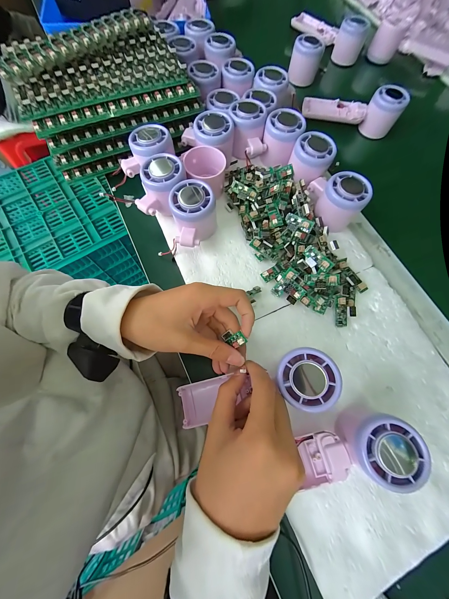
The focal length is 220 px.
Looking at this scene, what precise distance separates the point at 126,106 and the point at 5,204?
2.437 ft

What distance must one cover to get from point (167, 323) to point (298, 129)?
31.6 cm

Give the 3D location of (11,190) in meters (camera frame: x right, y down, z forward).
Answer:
(-0.739, -0.380, 0.748)

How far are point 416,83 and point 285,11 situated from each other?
2.591ft

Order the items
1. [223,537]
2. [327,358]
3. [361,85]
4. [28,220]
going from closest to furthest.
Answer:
[223,537]
[327,358]
[361,85]
[28,220]

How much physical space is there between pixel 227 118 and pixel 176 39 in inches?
8.52

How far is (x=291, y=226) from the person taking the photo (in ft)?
0.92

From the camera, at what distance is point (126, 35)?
30.5 cm

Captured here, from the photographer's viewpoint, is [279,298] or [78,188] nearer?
[279,298]

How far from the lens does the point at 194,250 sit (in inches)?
11.68

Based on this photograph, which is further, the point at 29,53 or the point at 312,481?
the point at 29,53

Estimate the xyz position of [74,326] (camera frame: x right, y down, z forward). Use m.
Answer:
(-0.168, 0.030, 0.240)

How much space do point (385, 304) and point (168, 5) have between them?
699 millimetres

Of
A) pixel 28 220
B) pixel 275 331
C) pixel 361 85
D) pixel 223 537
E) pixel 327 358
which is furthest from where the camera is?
pixel 28 220

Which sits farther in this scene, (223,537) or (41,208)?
(41,208)

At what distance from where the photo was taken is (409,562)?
203mm

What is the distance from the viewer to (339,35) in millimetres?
438

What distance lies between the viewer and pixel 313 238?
27.9 centimetres

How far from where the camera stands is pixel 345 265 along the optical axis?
283 mm

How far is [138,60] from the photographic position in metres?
0.30

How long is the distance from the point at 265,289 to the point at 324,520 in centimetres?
24.2

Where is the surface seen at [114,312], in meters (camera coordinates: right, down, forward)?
(-0.103, 0.012, 0.202)

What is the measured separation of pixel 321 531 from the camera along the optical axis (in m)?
0.21
